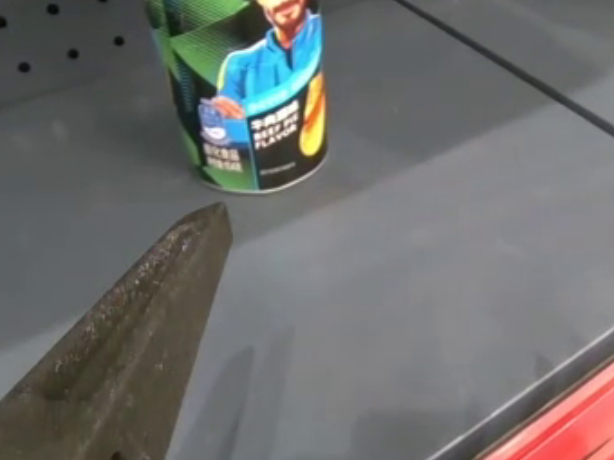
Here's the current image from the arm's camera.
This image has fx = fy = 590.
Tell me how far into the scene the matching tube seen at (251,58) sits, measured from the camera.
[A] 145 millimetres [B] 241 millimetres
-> [B]
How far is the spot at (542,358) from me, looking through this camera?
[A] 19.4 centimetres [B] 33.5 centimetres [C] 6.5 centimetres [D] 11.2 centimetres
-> [A]
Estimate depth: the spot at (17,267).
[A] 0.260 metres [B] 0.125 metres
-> [A]
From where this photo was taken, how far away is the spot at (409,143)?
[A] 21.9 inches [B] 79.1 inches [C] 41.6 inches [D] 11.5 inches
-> [D]
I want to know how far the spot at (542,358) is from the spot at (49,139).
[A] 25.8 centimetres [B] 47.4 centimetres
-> [A]
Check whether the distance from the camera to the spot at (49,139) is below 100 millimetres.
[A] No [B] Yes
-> [A]
